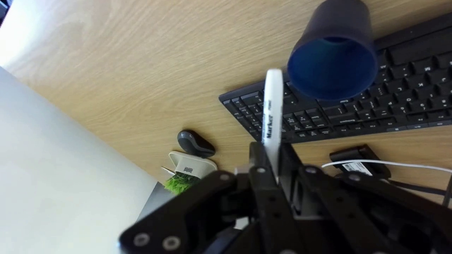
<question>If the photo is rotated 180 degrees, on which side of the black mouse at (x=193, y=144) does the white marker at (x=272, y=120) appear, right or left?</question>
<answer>left</answer>
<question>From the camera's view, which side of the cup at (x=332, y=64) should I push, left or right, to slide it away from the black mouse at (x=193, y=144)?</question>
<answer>left</answer>
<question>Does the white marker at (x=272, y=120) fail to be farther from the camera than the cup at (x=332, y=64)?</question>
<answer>yes</answer>
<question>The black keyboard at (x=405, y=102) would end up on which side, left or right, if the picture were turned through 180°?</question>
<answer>left</answer>
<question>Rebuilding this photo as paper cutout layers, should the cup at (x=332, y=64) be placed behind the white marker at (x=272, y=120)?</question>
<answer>yes</answer>
